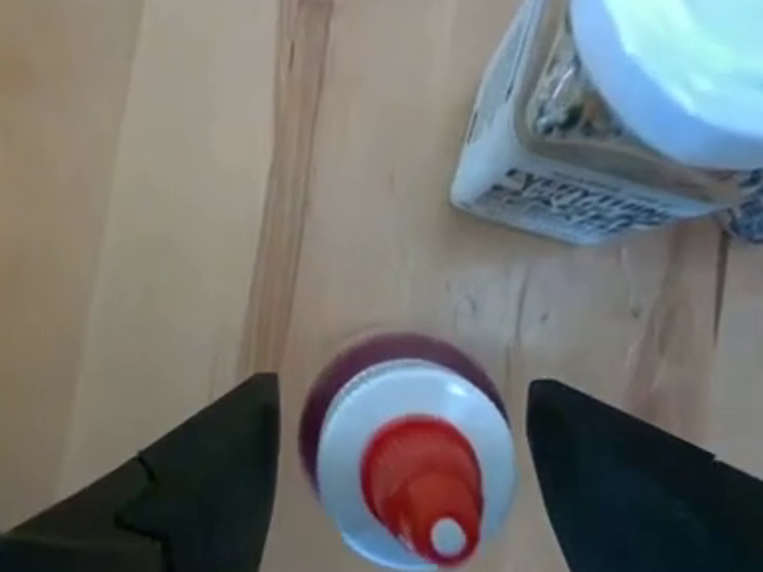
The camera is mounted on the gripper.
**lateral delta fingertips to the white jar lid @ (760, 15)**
It comes to 1.5 inches right.

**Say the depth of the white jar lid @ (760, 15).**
Close to 2.9 inches.

